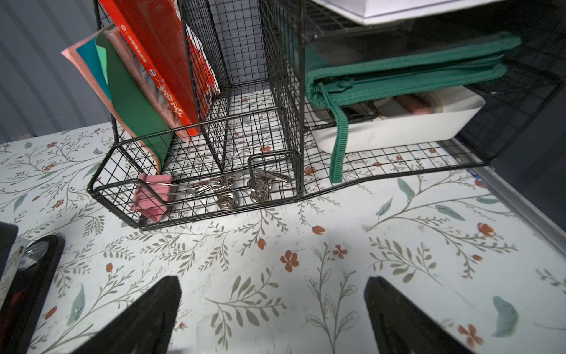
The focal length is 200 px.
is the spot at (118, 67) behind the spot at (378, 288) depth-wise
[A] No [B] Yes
[B] Yes
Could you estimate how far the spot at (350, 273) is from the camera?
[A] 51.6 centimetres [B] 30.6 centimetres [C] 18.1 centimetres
[C] 18.1 centimetres
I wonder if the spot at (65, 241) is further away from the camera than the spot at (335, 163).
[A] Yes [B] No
[A] Yes
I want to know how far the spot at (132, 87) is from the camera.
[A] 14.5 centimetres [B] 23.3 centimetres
[B] 23.3 centimetres
